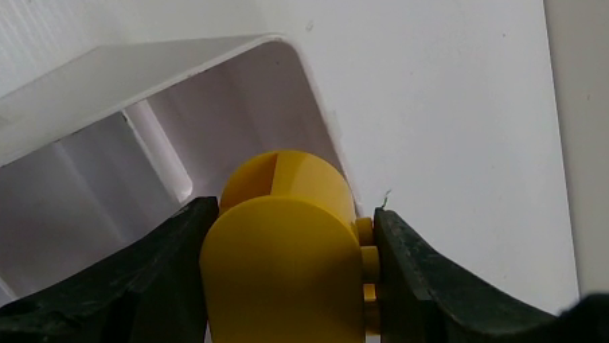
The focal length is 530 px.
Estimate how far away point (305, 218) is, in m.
0.116
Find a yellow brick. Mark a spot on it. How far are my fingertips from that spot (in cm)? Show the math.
Where the fingertips would meet: pixel (294, 217), depth ≈ 14.9 cm
Yellow brick: pixel (285, 301), depth ≈ 11.9 cm
Forward = object depth - fingertip depth = 11.9 - 14.9 = -3.0 cm
Right of the fingertips ≈ -0.1 cm
Down from the fingertips ≈ 1.6 cm
Total distance = sqrt(forward^2 + right^2 + down^2) = sqrt((-3.0)^2 + (-0.1)^2 + 1.6^2) = 3.4 cm
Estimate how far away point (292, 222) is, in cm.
11.6
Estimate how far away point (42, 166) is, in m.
0.235
